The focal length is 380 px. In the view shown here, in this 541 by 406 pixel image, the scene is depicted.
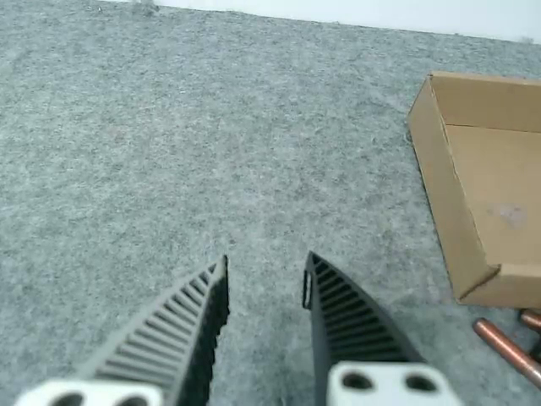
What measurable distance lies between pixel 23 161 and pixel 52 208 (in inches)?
1.67

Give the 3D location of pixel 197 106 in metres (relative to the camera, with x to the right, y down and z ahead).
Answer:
(-0.049, -0.068, 0.257)

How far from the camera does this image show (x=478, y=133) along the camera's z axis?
27.0 cm

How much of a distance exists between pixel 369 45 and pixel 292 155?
133 millimetres

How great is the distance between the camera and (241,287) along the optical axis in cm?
18.8

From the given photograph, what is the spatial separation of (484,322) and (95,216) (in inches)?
8.02

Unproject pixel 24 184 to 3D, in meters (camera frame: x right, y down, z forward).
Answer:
(-0.141, -0.013, 0.219)

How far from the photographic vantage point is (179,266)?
194 mm

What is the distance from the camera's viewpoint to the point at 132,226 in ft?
0.676

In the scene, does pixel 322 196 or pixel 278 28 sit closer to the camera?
pixel 322 196

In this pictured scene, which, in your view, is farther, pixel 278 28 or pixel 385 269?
pixel 278 28

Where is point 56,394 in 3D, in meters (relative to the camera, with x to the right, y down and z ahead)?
(-0.038, 0.034, 0.069)

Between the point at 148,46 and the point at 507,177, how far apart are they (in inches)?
10.55

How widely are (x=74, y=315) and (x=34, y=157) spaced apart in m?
0.108

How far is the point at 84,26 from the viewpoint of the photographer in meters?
0.302

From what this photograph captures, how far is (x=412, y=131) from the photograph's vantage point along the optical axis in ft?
0.830

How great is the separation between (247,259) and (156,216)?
57mm

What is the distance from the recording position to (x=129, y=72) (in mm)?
274

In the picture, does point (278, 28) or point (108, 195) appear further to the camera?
point (278, 28)

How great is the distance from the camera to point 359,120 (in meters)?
0.255

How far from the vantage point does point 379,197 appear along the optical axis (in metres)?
0.222
